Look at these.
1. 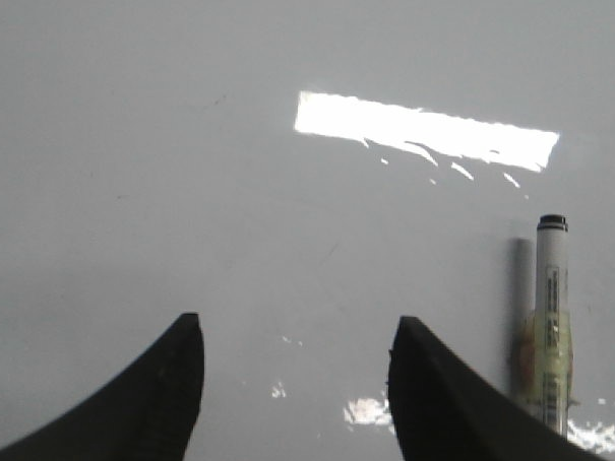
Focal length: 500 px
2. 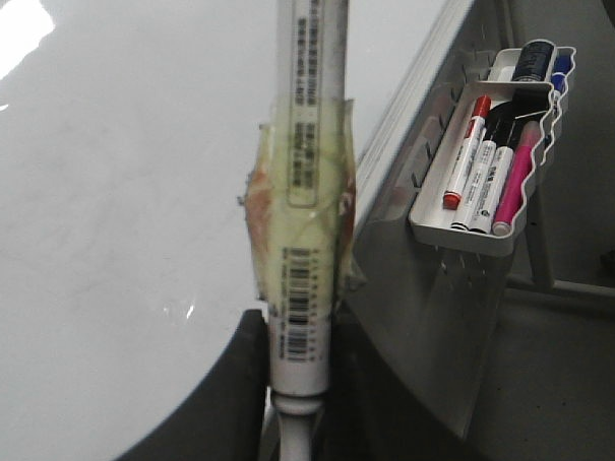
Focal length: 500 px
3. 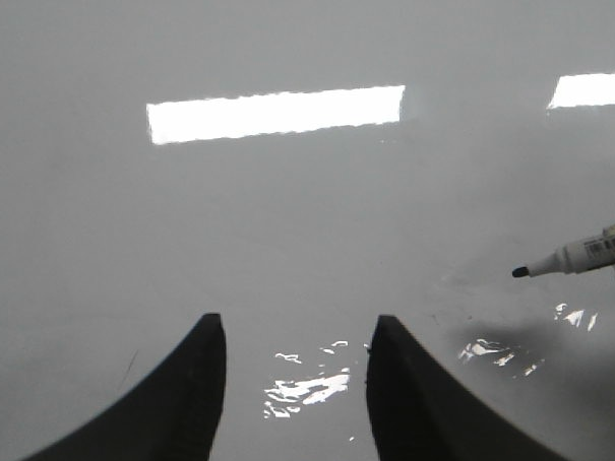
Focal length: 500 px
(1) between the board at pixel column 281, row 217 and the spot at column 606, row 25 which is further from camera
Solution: spot at column 606, row 25
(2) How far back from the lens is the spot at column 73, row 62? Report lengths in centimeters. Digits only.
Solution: 23.7
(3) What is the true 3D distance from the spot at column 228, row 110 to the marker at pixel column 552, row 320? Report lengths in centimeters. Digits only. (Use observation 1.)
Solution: 19.9
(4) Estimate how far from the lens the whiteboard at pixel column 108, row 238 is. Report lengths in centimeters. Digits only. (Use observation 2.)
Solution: 21.4
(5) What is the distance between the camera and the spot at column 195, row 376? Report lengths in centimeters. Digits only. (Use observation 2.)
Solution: 20.8
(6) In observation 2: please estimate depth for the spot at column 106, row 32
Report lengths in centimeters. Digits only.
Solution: 24.1
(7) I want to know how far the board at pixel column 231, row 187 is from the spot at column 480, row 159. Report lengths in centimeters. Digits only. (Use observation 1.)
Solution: 14.3
